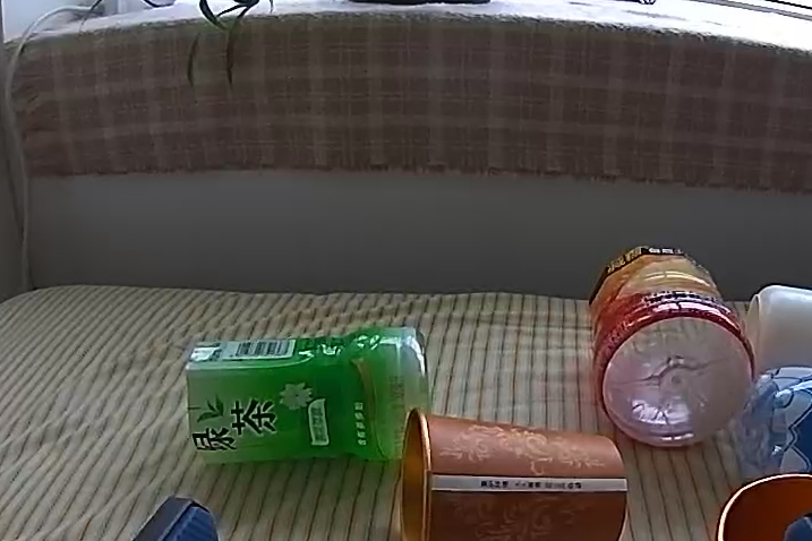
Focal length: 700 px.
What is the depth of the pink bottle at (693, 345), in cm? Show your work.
Physical size ~ 8.0 cm
Edges: (591, 351), (749, 343)
Size in the image = sqrt((749 - 591)**2 + (351 - 343)**2) = 158 px
Distance = focal length * physical size / size in the image = 700 * 8.0 / 158 = 35.4 cm
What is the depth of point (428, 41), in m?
0.52
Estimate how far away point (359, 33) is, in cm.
50.9
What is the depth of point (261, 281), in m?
0.59
